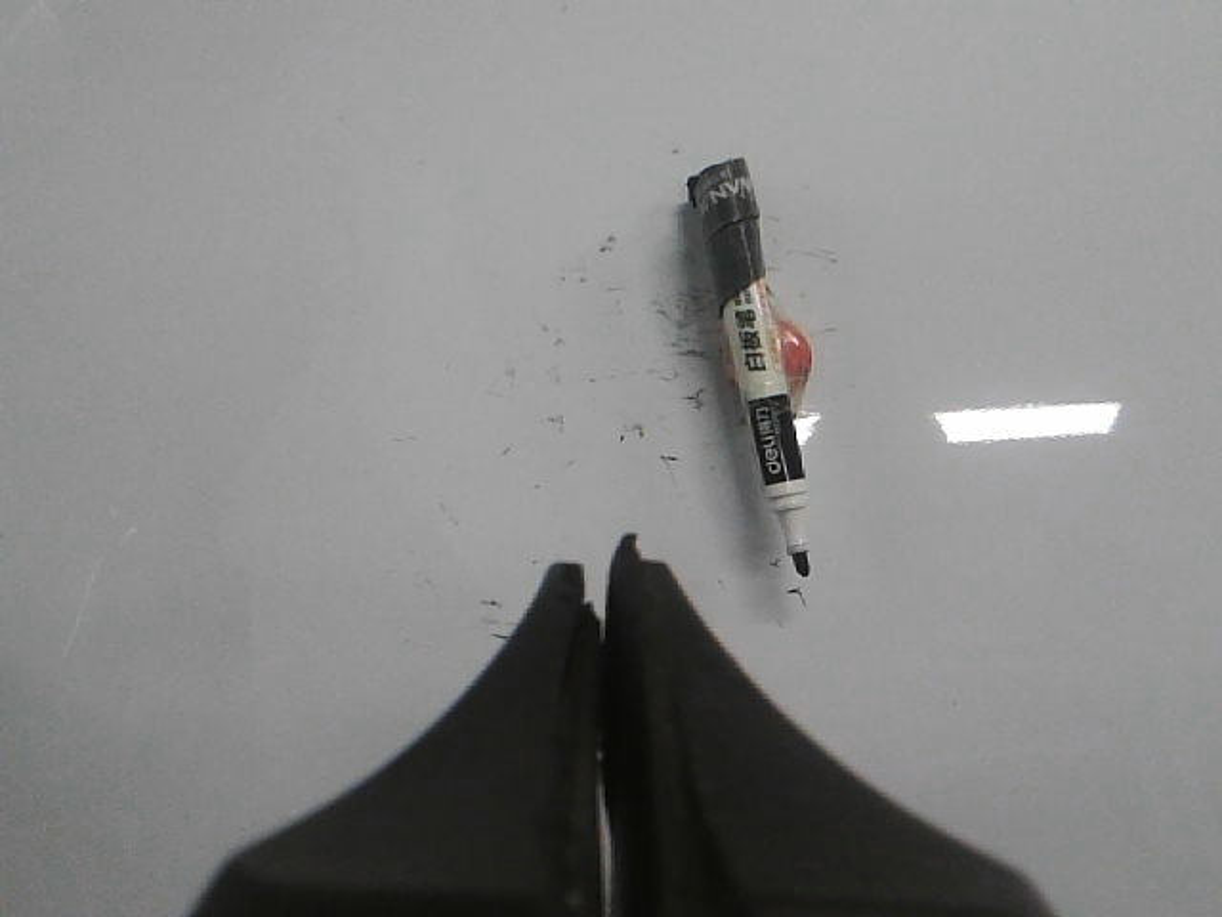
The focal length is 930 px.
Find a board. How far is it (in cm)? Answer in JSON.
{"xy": [287, 289], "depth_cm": 35.1}
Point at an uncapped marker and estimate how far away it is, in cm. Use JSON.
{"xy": [762, 390], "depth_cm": 30.1}
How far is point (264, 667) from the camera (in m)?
0.34
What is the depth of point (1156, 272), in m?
0.32
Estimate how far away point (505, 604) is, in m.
0.33
